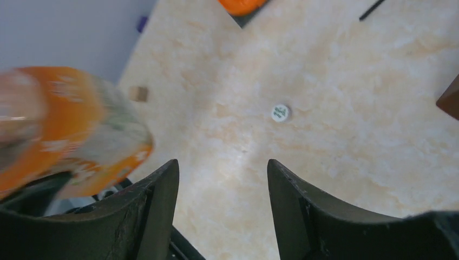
Prompt: I need the distance between the fingertips and the white cap. [mm] Roughly is fine.
Response: around 259 millimeters

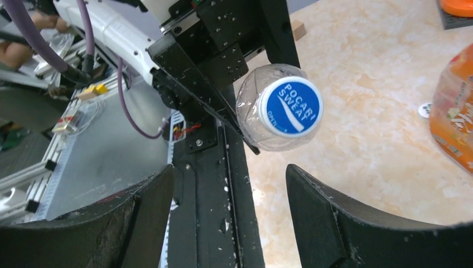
Prompt: I need the distance between the fingertips and the white cap at <289, 109>. [mm] Roughly is fine.
Response: around 57 millimeters

